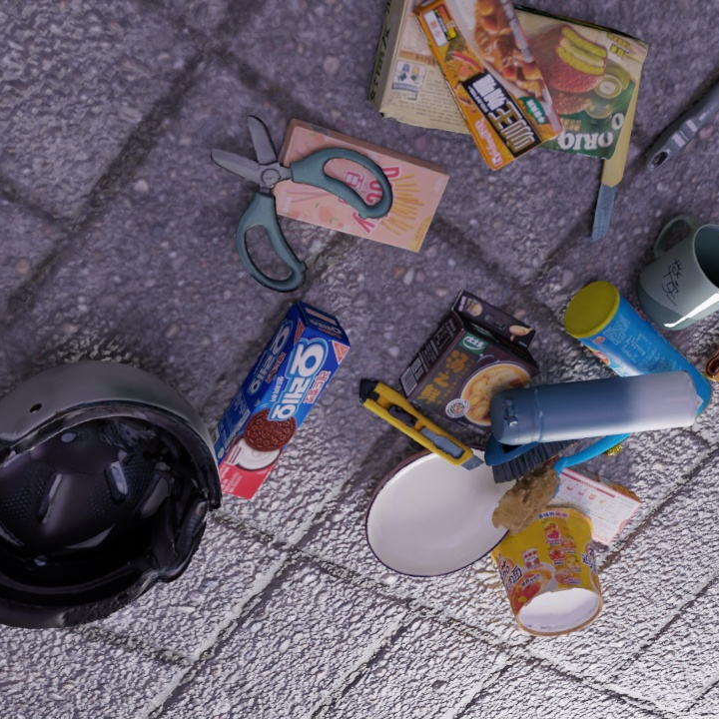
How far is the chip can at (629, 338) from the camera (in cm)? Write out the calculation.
Opposite edges: (578, 290), (700, 413)
Actual span parallel to the image plane: about 19.9 cm
Span in pixels = sqrt((700 - 578)^2 + (413 - 290)^2) = 173 px
Focal length: about 920 px
Depth = focal length * actual span / span in pixels = 920 * 19.9 / 173 = 105.8 cm
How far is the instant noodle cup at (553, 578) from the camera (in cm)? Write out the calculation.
Opposite edges: (549, 506), (549, 636)
Actual span parallel to the image plane: about 16.1 cm
Span in pixels = 636 - 506 = 130 px
Depth = focal length * actual span / span in pixels = 920 * 16.1 / 130 = 113.9 cm
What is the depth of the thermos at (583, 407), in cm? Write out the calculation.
Opposite edges: (490, 419), (700, 397)
Actual span parallel to the image plane: about 23.0 cm
Span in pixels = sqrt((700 - 490)^2 + (419 - 397)^2) = 211 px
Depth = focal length * actual span / span in pixels = 920 * 23.0 / 211 = 100.3 cm
